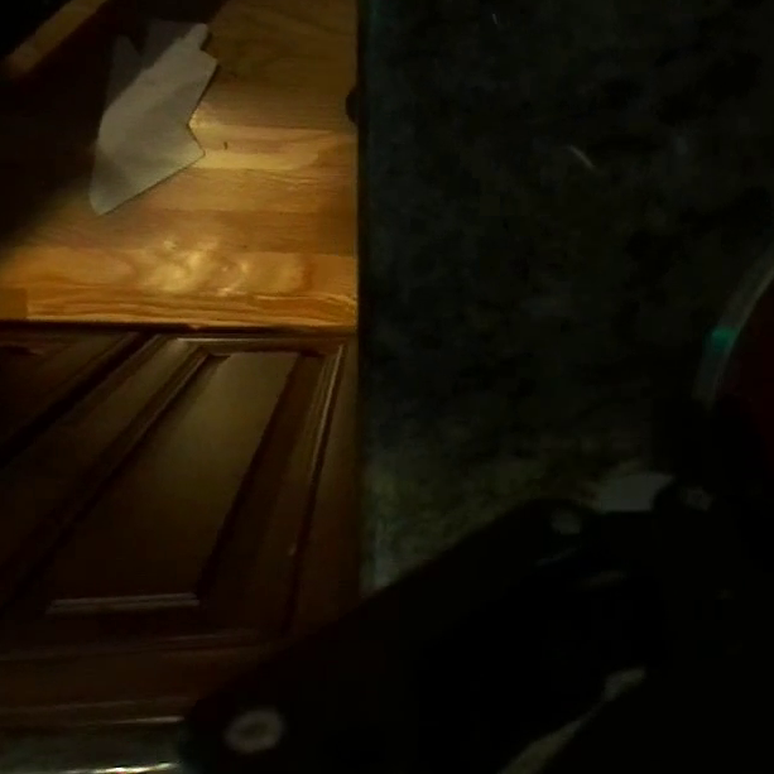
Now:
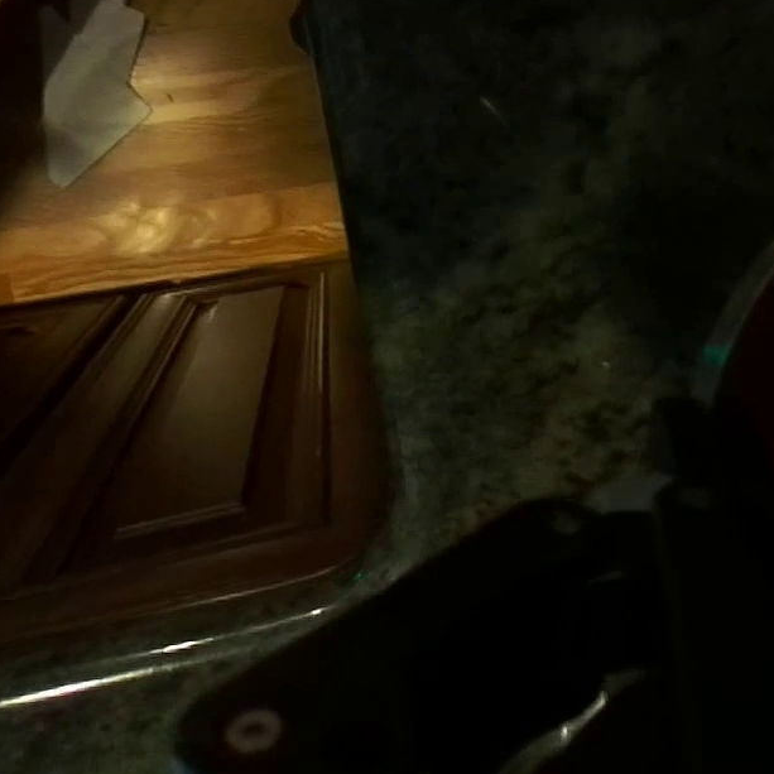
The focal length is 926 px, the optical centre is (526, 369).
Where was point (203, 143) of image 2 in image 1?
[250, 194]
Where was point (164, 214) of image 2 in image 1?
[196, 257]
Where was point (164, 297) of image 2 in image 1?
[177, 341]
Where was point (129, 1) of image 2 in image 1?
[204, 47]
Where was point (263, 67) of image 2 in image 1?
[324, 131]
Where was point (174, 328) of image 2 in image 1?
[177, 378]
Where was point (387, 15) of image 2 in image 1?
[446, 111]
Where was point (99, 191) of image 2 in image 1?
[135, 223]
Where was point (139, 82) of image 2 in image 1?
[198, 125]
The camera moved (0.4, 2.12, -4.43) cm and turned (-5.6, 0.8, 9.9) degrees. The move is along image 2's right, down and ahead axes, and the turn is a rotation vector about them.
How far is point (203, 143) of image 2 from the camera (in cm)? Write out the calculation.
In image 1: (250, 194)
Lens distortion: small
With the camera's turn undone = (250, 194) rotated by (5.6, -0.8, -9.9) degrees = (195, 151)
Parallax in x = 195 - 203 = -8 px, too small to triangulate
Estimated depth ~ 118.8 cm
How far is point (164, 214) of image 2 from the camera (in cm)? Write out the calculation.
In image 1: (196, 257)
Lens distortion: small
With the camera's turn undone = (196, 257) rotated by (5.6, -0.8, -9.9) degrees = (154, 225)
Parallax in y = 225 - 214 = 11 px
Pixels from centre = 225 - 369 = -144 px
Depth = (focal length * move down - pixels from centre * move ahead) / parallax = (926 * 2.12 - (-144) * (-4.43)) / 11 = (1963.12 - 637.92) / 11 = 1325.2 / 11 = 120.5 cm
